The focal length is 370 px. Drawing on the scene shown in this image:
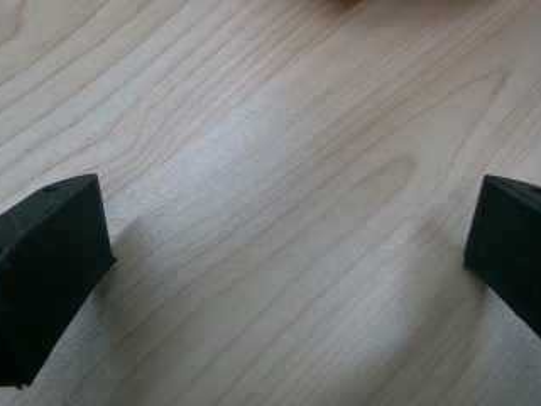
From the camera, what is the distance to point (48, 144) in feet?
0.35

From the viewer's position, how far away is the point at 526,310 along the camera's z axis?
0.07 metres

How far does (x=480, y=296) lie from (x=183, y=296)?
0.256 feet

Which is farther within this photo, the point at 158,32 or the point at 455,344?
the point at 158,32

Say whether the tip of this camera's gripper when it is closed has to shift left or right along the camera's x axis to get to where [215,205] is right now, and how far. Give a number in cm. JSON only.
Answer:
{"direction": "left", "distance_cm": 1.9}

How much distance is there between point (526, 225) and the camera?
72mm

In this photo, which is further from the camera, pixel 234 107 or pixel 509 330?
pixel 234 107

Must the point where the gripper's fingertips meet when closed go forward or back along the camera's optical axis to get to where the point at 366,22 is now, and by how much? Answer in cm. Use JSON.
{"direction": "forward", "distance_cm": 2.2}

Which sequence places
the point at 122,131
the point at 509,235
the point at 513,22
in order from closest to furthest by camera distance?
the point at 509,235, the point at 122,131, the point at 513,22

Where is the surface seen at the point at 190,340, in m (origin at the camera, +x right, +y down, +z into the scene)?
(-0.020, 0.034, 0.090)

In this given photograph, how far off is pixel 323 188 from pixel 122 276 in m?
0.06

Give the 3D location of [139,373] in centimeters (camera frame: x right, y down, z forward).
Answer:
(-3.2, 4.1, 8.7)

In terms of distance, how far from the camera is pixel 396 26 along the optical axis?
130mm

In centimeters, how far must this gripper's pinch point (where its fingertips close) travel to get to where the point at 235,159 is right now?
1.6

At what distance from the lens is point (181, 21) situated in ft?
0.41

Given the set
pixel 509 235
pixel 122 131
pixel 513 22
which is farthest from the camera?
pixel 513 22

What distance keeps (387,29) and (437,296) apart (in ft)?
0.30

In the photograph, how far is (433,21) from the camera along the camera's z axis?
132mm

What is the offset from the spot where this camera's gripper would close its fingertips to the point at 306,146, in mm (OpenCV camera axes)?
(8, -13, 3)

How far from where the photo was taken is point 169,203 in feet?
0.34

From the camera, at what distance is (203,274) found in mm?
96

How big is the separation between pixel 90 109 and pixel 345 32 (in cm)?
8.8

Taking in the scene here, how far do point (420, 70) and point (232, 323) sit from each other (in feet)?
0.33

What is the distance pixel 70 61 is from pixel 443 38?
0.13 meters

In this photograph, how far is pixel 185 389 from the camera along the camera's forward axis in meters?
0.09

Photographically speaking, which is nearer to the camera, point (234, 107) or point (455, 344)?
point (455, 344)

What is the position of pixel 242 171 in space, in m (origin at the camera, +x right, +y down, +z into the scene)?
(-0.008, -0.009, 0.107)
